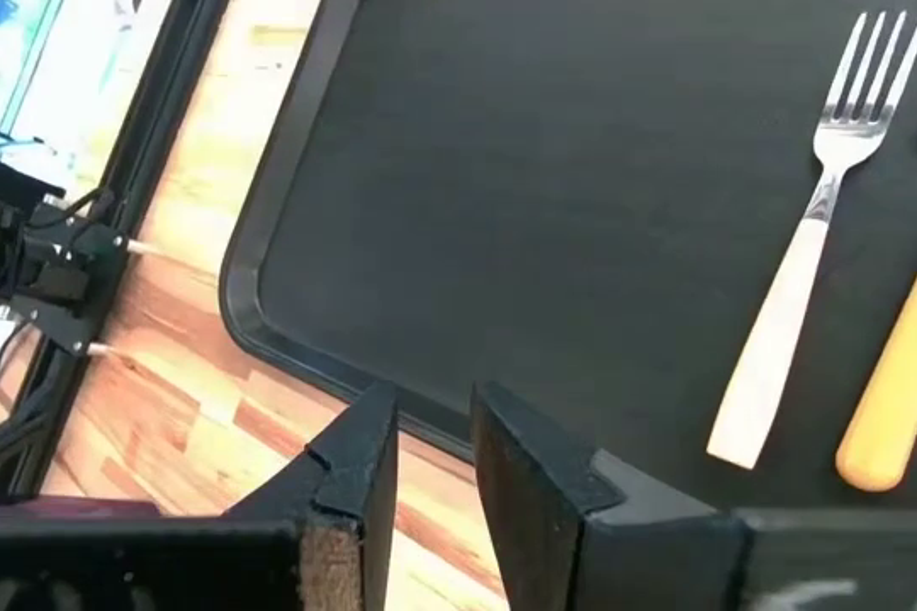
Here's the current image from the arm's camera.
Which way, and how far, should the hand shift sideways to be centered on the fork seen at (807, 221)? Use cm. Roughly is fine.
right: 17 cm

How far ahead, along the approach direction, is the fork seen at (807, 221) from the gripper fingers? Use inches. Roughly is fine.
6 in

